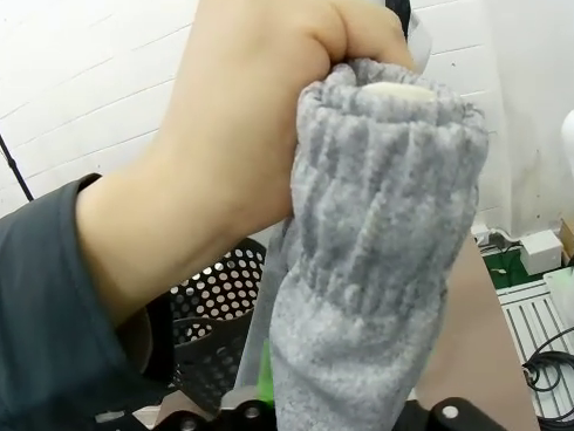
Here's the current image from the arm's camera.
> Give me the depth of point <67, 46>.
1.62m
> Point <532, 328> is how far from the camera?
0.70m
> What distance separates point <53, 13> from the camera?
1.55m
> is point <223, 375> nearer to camera compared to point <96, 94>
yes
